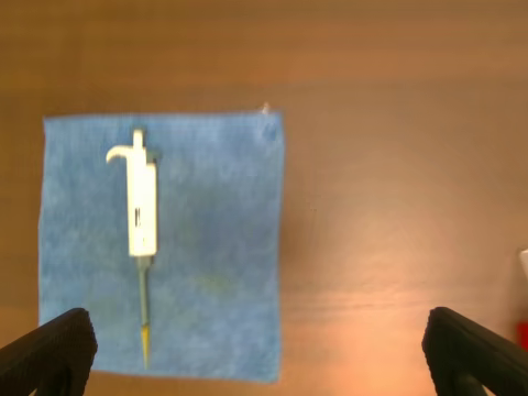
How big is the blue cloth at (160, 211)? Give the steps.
Physical size: about 29.5 cm
Opposite edges: (158, 374), (162, 116)
Size in the image = sqrt((162 - 158)^2 + (374 - 116)^2) = 258 px
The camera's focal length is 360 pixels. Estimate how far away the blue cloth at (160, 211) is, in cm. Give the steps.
Depth = focal length * physical size / size in the image = 360 * 29.5 / 258 = 41.2 cm
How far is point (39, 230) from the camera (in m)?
0.419
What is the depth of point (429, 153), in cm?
38.4
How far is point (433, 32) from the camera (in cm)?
38.4
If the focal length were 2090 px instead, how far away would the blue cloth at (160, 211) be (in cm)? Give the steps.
Depth = focal length * physical size / size in the image = 2090 * 29.5 / 258 = 239.0 cm
